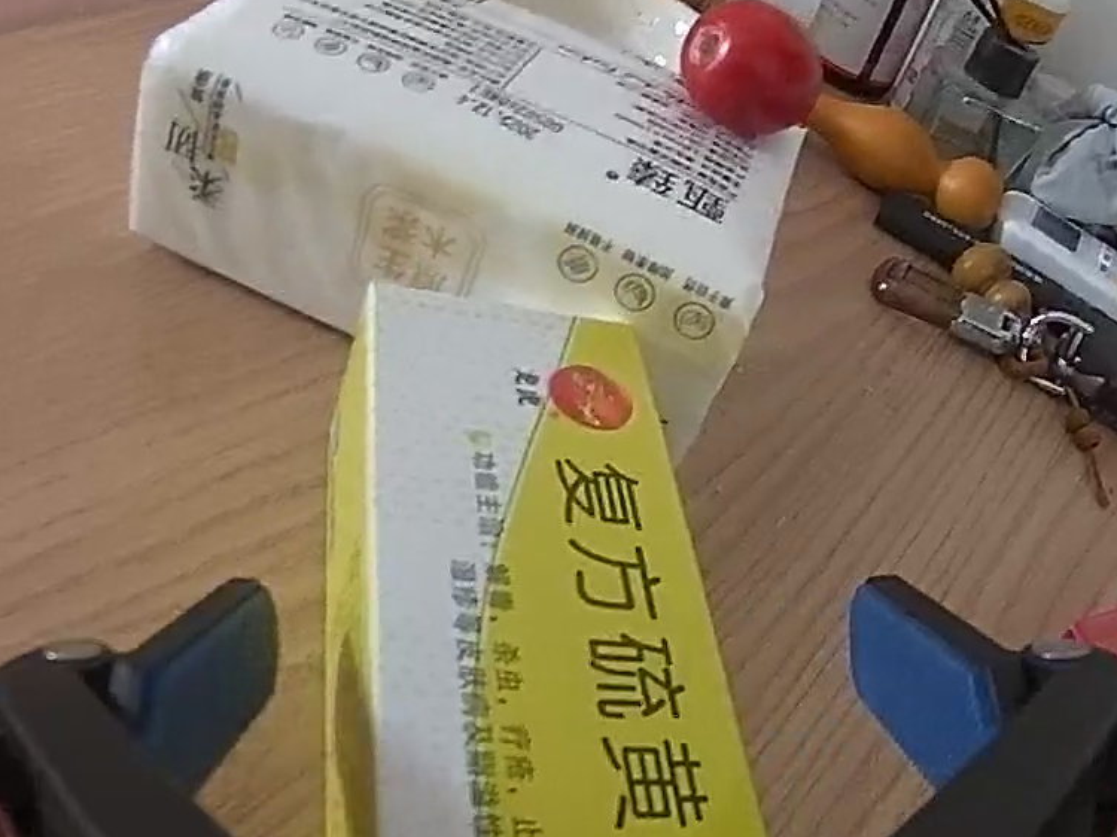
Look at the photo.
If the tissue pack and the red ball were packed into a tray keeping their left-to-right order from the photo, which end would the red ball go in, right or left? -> right
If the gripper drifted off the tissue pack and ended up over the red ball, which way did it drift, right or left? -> right
